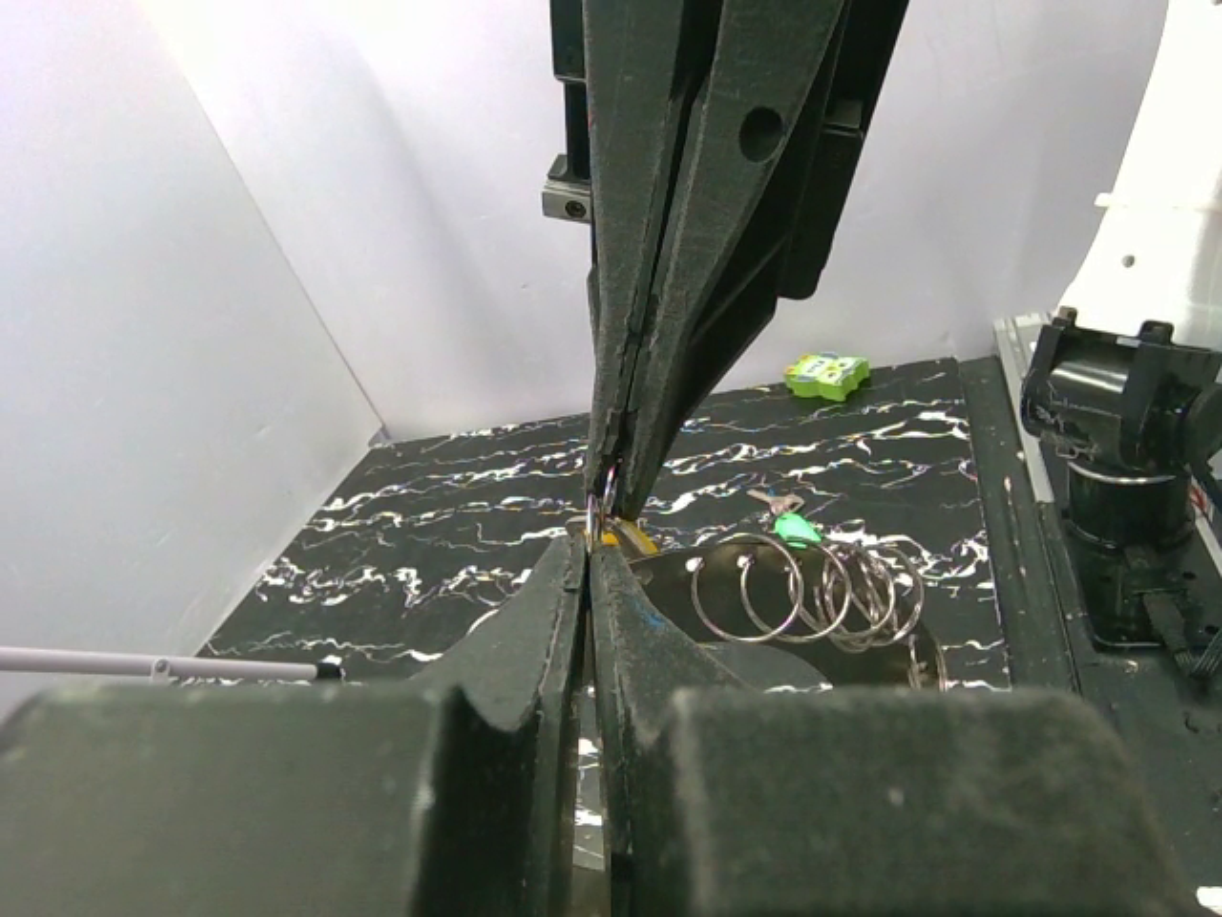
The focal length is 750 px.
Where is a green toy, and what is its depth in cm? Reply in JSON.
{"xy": [821, 373], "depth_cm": 71.5}
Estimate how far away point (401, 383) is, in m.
0.956
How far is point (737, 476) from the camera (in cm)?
65.8
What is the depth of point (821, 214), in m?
0.179
